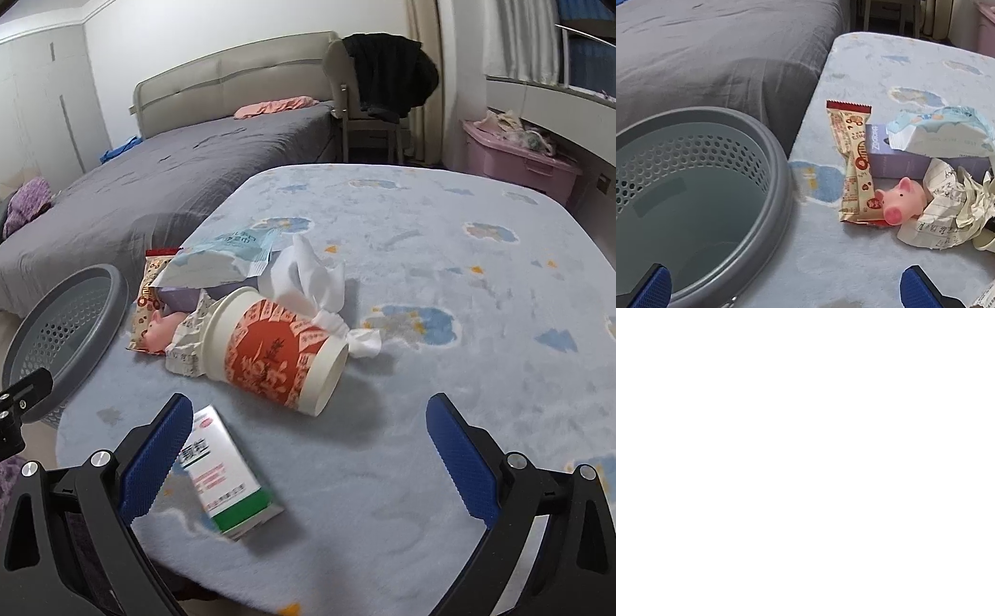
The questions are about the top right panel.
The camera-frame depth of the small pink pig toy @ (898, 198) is 20.9 cm.
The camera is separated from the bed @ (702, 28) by 58.1 cm.
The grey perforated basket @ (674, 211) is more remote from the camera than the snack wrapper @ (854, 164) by 17.1 cm.
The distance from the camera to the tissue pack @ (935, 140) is 22.3 cm.
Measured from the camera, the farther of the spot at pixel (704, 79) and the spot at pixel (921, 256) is the spot at pixel (704, 79).
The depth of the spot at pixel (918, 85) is 42.5 cm.
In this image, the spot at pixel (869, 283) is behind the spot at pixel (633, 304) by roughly 12.1 cm.
